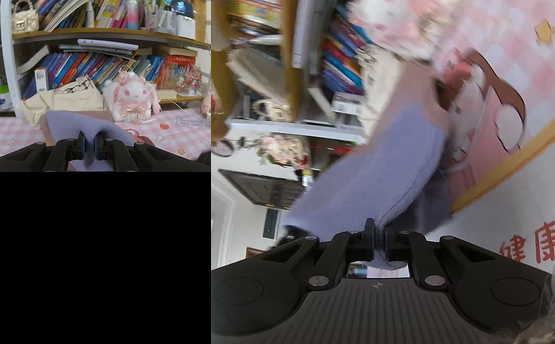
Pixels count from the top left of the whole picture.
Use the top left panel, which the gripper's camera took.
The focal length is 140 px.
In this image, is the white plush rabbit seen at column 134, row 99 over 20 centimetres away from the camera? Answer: Yes
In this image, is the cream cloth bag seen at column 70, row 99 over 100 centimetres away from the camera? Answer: No
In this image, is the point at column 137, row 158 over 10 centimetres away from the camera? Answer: No
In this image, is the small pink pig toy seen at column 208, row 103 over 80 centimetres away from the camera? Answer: No
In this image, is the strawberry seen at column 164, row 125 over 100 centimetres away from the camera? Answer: No
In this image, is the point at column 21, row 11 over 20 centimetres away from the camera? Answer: Yes
